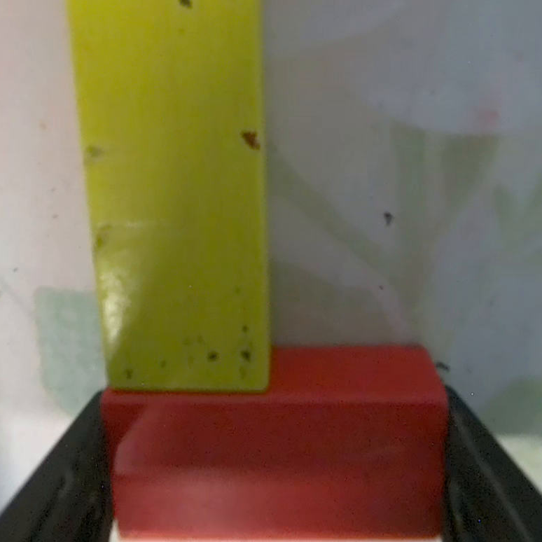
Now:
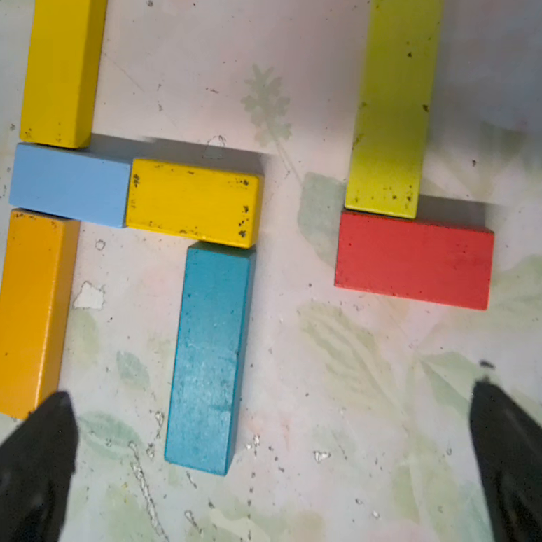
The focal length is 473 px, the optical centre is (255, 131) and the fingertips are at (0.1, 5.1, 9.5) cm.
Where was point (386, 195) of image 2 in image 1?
[193, 355]
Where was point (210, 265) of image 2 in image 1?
out of view
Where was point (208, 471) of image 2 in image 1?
out of view
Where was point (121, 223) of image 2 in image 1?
out of view
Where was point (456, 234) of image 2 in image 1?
[361, 409]
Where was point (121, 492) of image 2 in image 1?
out of view
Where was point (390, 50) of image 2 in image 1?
out of view
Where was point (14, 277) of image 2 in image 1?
out of view
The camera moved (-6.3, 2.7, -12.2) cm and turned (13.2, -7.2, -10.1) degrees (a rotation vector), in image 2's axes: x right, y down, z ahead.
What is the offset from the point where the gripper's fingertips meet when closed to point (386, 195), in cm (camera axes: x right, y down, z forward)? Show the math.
Match in image 1: (193, 355)
Lens distortion: small
With the camera's turn undone = (193, 355) rotated by (-13.2, 7.2, 10.1) degrees = (194, 490)
Disparity in y = 490 − 195 = 295 px
Pixels from centre = 490 − 131 = 359 px
Depth = (focal length × move down − pixels from centre × move ahead) ÷ disparity = (473 × 2.7 − 359 × (-12.2)) ÷ 295 = (1277.1 − (-4379.8)) ÷ 295 = 5656.9 ÷ 295 = 19.2 cm
Right of the camera ≈ 5.3 cm
Down from the camera ≈ 2.4 cm
Offset = (right, down, depth) − fingertips = (5.3, 2.4, 19.2) − (0.1, 5.1, 9.5) = (5.2, -2.7, 9.7) cm
If I closed now, would that point be between the fingertips? no
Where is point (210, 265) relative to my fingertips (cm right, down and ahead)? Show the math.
Match in image 1: out of view, so can't triangulate
Depth ≈ 20.8 cm
Right of the camera ≈ -2.0 cm
Down from the camera ≈ 5.5 cm
Offset = (right, down, depth) − fingertips = (-2.0, 5.5, 20.8) − (0.1, 5.1, 9.5) = (-2.1, 0.4, 11.3) cm
If I closed now, would that point be between the fingertips? no
